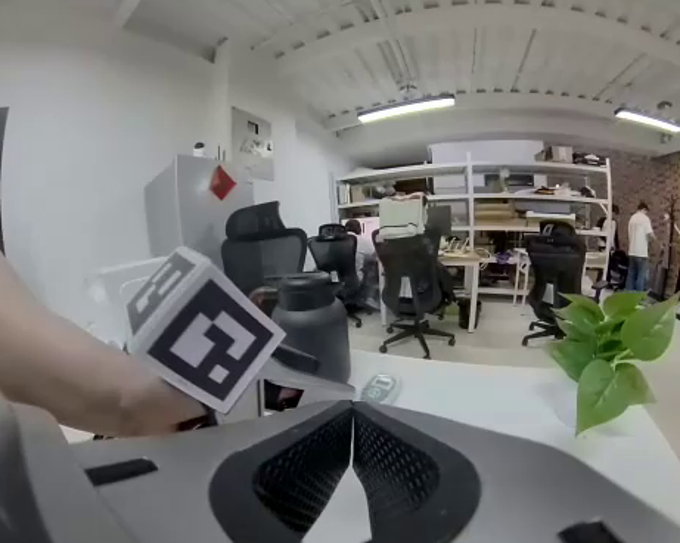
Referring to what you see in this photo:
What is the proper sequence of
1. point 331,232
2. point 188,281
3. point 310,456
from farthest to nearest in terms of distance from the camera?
point 331,232 → point 188,281 → point 310,456

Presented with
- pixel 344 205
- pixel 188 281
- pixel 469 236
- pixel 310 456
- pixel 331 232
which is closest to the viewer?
pixel 310 456

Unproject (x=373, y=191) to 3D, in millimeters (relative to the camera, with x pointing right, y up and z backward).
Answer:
(537, 1305, -3473)

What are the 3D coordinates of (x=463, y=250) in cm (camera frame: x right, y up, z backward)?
(126.9, 23.2, -209.0)

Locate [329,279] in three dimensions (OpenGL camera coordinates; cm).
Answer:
(-1.7, -1.3, -36.8)

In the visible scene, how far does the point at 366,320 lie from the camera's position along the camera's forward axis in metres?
2.508

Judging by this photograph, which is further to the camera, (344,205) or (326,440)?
(344,205)

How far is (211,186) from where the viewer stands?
1.086 m

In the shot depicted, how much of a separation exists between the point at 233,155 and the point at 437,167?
94.80 inches

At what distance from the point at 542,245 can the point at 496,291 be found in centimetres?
149.1

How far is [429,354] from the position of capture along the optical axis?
63.00 inches

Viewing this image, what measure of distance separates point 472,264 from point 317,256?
4.842ft

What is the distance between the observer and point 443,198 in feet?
8.864

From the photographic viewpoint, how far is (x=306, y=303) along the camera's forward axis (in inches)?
13.50

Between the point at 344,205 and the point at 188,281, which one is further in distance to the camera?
the point at 344,205

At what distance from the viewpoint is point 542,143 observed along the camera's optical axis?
2.545 m

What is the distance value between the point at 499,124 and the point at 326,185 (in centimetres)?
269.4

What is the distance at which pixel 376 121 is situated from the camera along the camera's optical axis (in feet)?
10.645

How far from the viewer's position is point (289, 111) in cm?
212.0

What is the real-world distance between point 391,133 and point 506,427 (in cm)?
388.7

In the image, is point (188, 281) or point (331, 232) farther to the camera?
point (331, 232)

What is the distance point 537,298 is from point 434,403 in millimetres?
1769

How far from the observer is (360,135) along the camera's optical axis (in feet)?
11.249
